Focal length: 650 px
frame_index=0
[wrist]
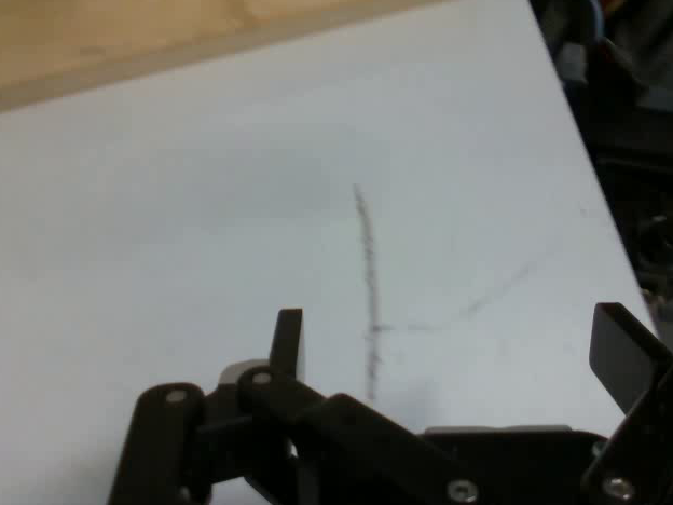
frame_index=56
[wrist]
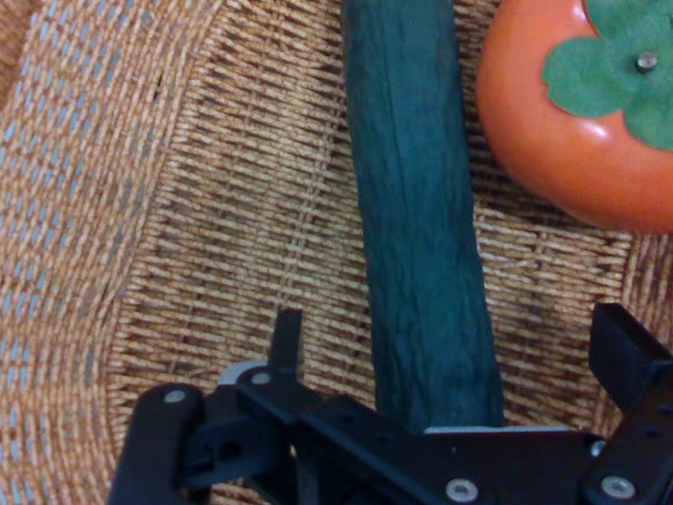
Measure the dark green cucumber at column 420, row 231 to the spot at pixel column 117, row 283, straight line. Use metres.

0.121

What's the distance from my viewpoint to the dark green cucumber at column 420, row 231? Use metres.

0.190

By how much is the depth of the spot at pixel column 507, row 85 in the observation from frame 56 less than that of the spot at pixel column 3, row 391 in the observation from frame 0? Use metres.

0.084

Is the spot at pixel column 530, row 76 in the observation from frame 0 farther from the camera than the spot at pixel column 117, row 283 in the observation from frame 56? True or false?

True.

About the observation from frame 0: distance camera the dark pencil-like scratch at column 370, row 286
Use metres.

0.290

